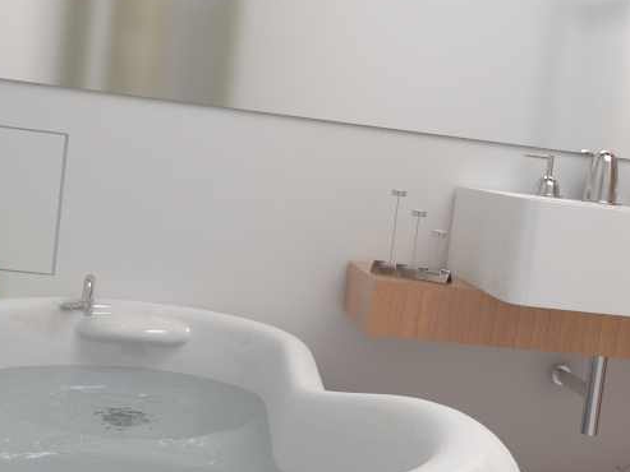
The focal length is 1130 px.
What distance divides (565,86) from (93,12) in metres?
1.15

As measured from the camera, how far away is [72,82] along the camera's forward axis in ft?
8.70

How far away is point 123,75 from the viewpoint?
2668 mm

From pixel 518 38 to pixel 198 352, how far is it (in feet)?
3.58

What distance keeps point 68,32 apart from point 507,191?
3.62ft

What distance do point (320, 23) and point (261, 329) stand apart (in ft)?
2.48

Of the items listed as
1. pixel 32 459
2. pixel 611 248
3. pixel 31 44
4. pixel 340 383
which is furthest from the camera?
pixel 340 383

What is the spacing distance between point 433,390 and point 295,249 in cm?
51

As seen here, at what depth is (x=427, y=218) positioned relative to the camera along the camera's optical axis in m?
2.80

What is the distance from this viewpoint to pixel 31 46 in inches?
104

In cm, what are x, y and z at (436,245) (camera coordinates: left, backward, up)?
(-30, -281, -2)

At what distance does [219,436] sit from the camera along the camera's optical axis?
2.06 m

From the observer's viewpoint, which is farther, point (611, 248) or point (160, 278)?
point (160, 278)

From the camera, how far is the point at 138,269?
272cm

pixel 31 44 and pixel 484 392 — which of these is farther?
pixel 484 392

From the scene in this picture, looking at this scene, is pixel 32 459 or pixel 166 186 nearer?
pixel 32 459

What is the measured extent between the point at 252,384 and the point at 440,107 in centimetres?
84

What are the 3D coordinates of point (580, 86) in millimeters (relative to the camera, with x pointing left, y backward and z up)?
(-666, -2812, 376)

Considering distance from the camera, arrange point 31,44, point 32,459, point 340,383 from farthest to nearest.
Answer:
point 340,383 > point 31,44 > point 32,459

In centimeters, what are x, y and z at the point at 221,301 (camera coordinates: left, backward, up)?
(22, -275, -16)

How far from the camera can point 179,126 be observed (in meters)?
2.70

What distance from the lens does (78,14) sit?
2.64 meters

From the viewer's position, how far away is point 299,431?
1.84 m
